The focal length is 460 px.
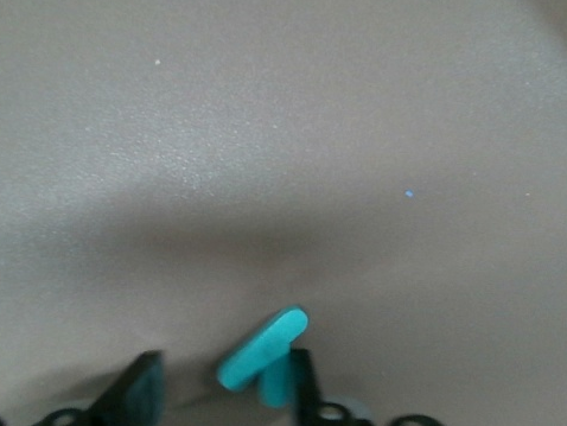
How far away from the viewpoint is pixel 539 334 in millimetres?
174

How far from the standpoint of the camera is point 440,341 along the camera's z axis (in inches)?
6.62

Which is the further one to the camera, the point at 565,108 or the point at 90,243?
the point at 565,108

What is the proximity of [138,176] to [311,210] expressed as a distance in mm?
59

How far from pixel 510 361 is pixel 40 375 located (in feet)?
0.536

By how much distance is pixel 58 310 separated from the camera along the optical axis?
5.73 inches

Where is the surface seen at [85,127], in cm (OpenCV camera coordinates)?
(-6.5, -2.8, 14.5)

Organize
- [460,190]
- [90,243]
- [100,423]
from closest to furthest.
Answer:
[100,423] → [90,243] → [460,190]

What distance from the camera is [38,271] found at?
0.473 ft

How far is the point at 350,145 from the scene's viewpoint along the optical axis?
16.0 centimetres

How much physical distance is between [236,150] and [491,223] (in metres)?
0.095

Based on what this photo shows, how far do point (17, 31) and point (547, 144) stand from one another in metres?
0.188

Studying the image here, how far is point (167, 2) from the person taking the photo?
148 mm

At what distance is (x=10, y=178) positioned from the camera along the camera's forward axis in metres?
0.142

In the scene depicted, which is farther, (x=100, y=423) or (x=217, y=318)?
(x=217, y=318)

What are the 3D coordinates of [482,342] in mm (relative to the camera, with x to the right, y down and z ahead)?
(71, 46, 171)

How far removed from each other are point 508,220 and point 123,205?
0.444 feet

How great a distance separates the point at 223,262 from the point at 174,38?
3.02 inches

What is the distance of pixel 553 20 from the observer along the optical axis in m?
0.172

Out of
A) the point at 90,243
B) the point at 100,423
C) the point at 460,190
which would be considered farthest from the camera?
the point at 460,190

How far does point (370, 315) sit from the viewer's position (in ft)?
0.536

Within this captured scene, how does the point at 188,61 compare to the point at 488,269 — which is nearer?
the point at 188,61

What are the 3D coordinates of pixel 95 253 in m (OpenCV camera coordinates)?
(-0.062, 0.013, 0.147)
